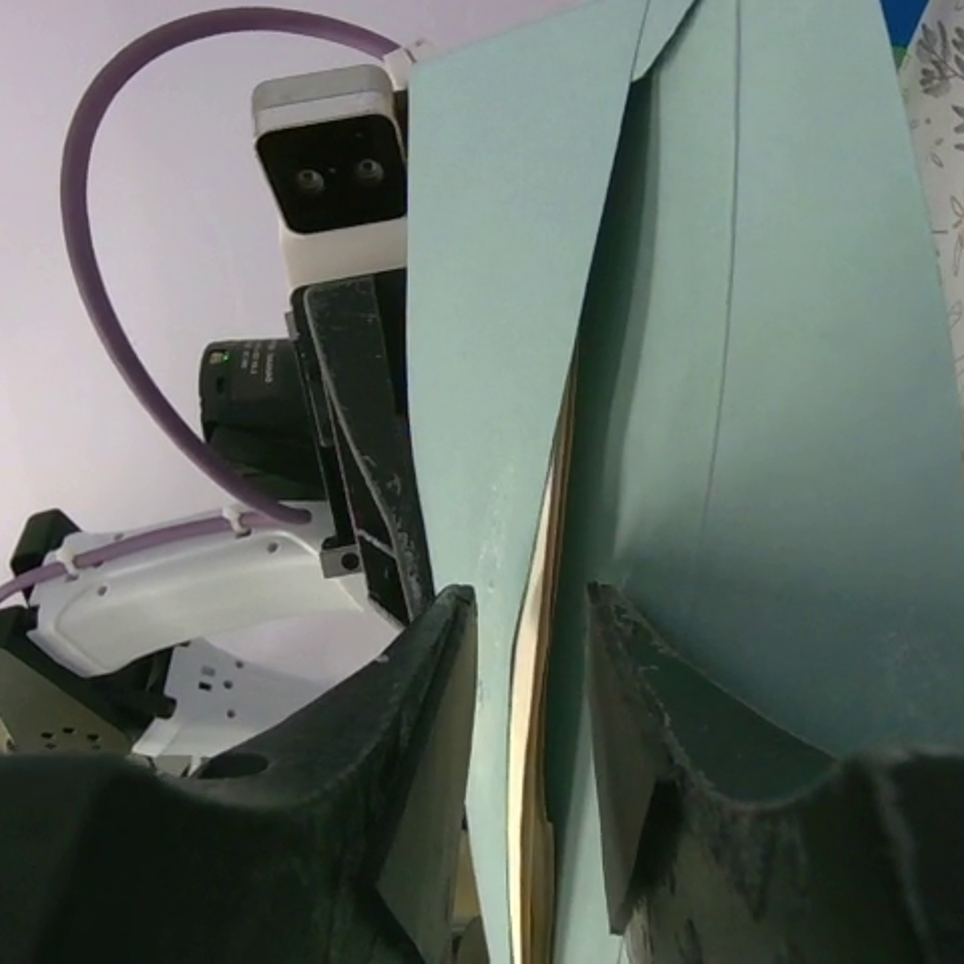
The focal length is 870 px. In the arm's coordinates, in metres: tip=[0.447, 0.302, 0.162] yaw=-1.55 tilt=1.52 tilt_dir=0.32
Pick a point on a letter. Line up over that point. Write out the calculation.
Letter: at (539, 703)
Where the gripper would land: (550, 599)
Offset right in the picture: about -0.010 m
Offset up in the picture: about -0.016 m
Picture right, in the arm's axes = (cos(yaw), sin(yaw)) = (cos(-1.55), sin(-1.55)) = (0.021, -1.000)
Picture up, in the arm's axes = (-sin(yaw), cos(yaw)) = (1.000, 0.021)
Move = offset right * picture right + offset up * picture up = -0.010 * (0.021, -1.000) + (-0.016) * (1.000, 0.021) = (-0.016, 0.010) m
New position = tip + move = (0.447, 0.302) + (-0.016, 0.010) = (0.431, 0.312) m
Length of the move = sqrt((-0.016)^2 + 0.010^2) = 0.019 m
Lined up before moving (within 0.02 m)? 0.019 < 0.02, so yes
